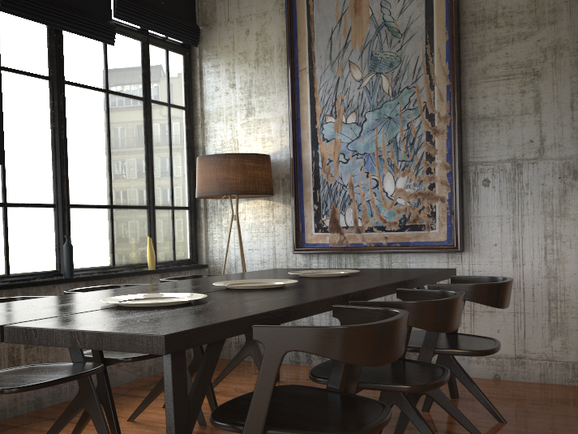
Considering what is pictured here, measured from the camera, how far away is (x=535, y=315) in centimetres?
606

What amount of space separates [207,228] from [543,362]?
3.54 meters

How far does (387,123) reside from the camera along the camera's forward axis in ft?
21.7

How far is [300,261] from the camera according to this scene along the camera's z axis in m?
7.08

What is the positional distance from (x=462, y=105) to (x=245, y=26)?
2.41m

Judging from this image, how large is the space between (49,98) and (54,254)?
127 cm

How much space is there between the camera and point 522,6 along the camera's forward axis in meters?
6.13

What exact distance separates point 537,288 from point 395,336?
3.67 meters

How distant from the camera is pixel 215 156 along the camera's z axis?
6641 mm

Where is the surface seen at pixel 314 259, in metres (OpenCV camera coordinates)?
(0.24, 0.42, 7.01)

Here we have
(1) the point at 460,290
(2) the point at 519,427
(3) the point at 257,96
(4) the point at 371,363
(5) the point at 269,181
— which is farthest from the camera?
(3) the point at 257,96

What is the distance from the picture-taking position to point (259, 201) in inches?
287

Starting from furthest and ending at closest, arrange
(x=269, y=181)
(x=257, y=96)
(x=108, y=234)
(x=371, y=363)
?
(x=257, y=96)
(x=269, y=181)
(x=108, y=234)
(x=371, y=363)

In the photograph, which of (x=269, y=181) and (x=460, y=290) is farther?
(x=269, y=181)

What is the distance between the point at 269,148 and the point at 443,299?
4.07 metres

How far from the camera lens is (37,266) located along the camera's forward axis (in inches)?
223

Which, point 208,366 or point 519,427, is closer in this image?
point 208,366

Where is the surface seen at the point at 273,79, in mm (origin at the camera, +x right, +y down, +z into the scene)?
(-156, -1359, 7227)

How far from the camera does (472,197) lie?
6.31 meters

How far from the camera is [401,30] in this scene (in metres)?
6.55

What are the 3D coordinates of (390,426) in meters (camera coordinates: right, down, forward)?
(0.68, 1.41, 4.80)

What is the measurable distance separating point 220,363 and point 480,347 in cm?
342

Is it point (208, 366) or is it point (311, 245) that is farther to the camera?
point (311, 245)
